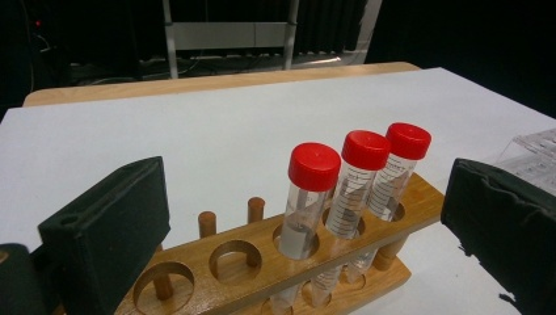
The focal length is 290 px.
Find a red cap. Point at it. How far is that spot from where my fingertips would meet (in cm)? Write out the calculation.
Where the fingertips would meet: at (302, 176), depth ≈ 11.4 cm
Red cap: at (314, 171), depth ≈ 10.7 cm
Ahead = object depth − fingertip depth = 10.7 − 11.4 = -0.7 cm
Right of the fingertips ≈ 0.4 cm
Down from the fingertips ≈ -0.3 cm
Total distance = √(ahead² + right² + down²) = √((-0.7)² + 0.4² + (-0.3)²) = 0.9 cm
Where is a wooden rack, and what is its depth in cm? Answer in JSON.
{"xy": [188, 276], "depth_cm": 12.2}
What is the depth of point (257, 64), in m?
2.221
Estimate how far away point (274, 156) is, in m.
0.330
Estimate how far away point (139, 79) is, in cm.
157.2
